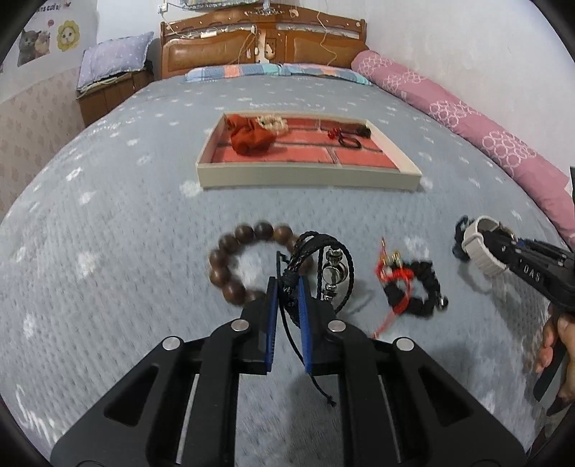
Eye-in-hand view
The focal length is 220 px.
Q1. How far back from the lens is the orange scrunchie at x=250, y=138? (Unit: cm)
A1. 31.9 cm

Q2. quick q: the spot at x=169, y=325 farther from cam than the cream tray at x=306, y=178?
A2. no

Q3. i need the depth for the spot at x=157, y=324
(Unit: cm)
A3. 15.1 cm

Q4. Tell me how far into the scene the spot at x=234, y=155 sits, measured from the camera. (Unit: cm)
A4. 34.4 cm

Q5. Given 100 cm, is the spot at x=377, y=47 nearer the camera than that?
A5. no

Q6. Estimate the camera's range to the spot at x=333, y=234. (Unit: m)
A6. 0.238 m

